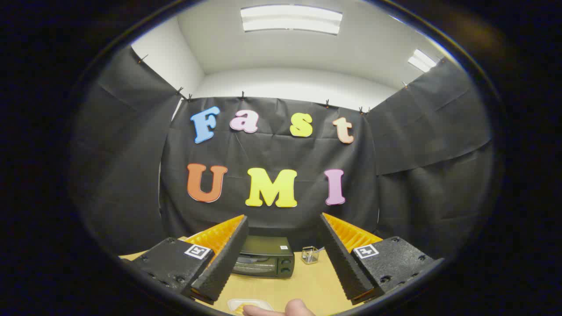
Depth ordering question: pixel (185, 151) in front of the black toaster oven located at (263, 259) relative to the camera?
Answer: no
Between pixel (389, 217) and pixel (359, 138), which is at greater depth?
Answer: pixel (359, 138)
How far away from the viewer does pixel (332, 74) sit? I need it in m. A rough figure will do.
Answer: about 2.1 metres
whether pixel (238, 96) is farther from the viewer than pixel (309, 69)
Answer: no
